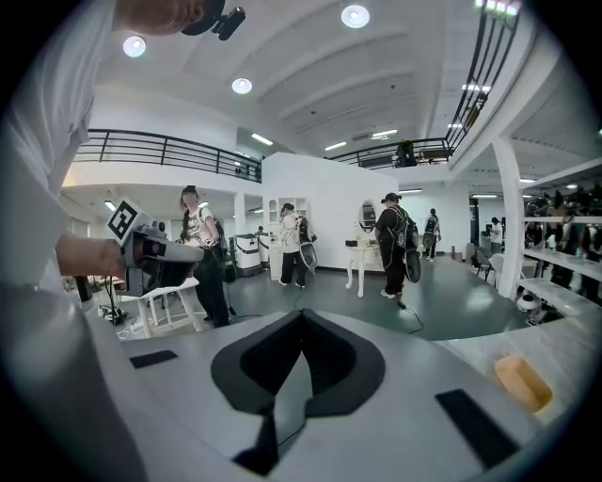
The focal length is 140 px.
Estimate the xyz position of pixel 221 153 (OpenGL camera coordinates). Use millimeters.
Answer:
(-2225, 2363, -3358)

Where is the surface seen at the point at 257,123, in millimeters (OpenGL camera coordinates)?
(-1595, 4186, -4276)

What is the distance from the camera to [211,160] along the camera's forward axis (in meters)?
3.09

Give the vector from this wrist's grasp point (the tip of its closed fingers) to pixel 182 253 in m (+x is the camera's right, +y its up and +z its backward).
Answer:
(-0.188, 0.027, -0.089)

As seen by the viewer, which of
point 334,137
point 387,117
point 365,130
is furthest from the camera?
point 334,137

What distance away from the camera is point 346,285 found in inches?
97.88

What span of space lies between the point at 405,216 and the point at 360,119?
611.9 centimetres

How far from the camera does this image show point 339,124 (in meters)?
5.53

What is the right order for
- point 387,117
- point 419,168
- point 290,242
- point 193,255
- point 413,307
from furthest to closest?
point 387,117
point 419,168
point 290,242
point 413,307
point 193,255

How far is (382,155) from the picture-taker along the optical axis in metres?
4.33

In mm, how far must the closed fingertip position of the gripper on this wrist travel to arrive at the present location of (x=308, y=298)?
2269

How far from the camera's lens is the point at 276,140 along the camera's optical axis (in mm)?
5143

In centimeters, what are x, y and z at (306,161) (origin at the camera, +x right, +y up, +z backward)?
(14.0, 202.9, -350.7)

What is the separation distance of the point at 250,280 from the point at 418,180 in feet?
18.08

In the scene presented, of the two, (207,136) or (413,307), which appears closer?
(413,307)

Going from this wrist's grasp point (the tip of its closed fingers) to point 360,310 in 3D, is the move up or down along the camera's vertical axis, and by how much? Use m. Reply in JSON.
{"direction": "down", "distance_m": 0.915}

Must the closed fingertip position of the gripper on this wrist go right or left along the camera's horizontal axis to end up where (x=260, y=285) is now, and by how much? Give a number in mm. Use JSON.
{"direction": "left", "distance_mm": 844}

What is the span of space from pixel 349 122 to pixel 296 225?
6238 millimetres

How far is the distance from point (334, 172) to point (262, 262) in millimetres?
2933

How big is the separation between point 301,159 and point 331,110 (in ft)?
11.53

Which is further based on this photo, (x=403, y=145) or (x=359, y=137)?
(x=359, y=137)

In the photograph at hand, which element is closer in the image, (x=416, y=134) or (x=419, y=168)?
(x=419, y=168)

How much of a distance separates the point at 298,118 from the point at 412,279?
6.89 metres

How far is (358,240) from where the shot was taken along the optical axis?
2.28 meters

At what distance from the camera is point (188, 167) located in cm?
263.3

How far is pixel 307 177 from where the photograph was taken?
3.54m

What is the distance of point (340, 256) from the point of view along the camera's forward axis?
326.4cm
